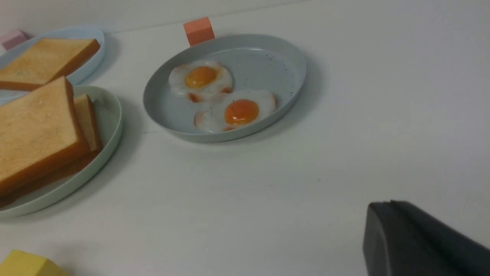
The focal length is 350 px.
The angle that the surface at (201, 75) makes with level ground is 6°.
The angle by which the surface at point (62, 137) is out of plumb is 82°.
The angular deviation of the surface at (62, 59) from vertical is 89°.
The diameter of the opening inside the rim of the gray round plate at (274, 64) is 18.0 centimeters.
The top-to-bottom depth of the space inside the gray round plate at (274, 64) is 1.6 centimeters.
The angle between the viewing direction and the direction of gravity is 47°.
